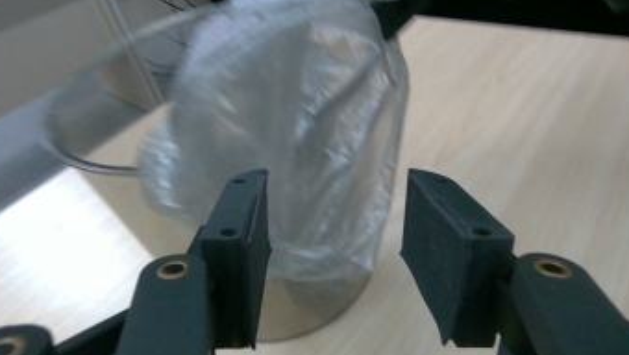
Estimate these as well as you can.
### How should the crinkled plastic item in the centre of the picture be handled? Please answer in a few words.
Pinch it gently and lift slowly.

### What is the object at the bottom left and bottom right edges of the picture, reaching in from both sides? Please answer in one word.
Gripper

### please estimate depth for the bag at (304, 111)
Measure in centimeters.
17

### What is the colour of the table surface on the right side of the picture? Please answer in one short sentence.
The table surface is light beige.

